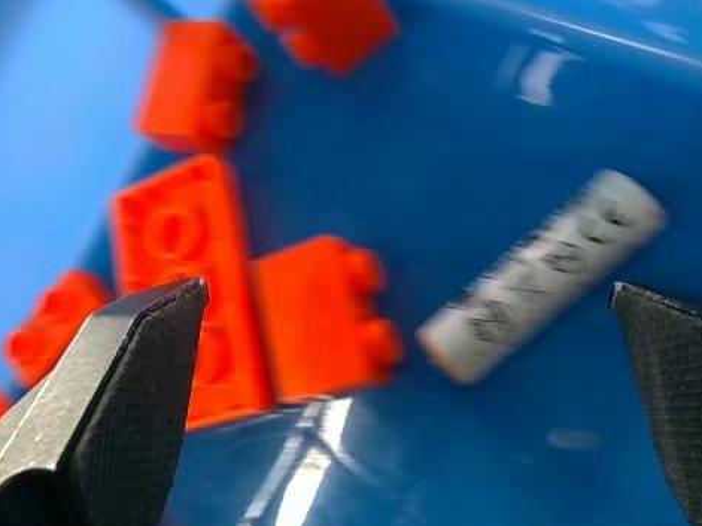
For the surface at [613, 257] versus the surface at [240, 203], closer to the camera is the surface at [613, 257].
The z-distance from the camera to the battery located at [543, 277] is 11 cm.
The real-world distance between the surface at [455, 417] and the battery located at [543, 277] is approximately 3 cm.
